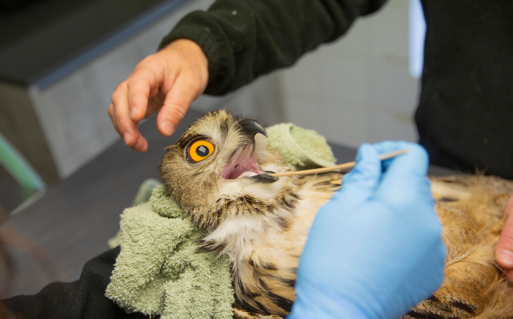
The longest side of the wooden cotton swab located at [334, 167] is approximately 14.7 centimeters.
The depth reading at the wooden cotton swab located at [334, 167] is 51.1 centimeters.
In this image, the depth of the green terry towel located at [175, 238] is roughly 51.5 centimeters.
